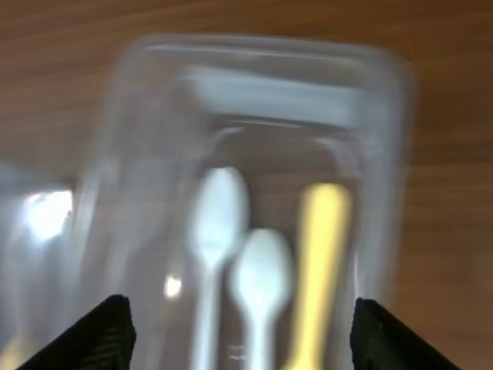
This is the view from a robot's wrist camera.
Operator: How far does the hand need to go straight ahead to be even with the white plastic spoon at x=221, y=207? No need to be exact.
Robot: 0.16 metres
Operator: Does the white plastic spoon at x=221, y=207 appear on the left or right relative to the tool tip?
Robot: left
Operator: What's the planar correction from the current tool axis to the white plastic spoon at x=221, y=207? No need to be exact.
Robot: 0.01 metres to the left, then 0.06 metres down
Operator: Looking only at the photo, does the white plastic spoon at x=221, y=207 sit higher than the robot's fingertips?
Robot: yes
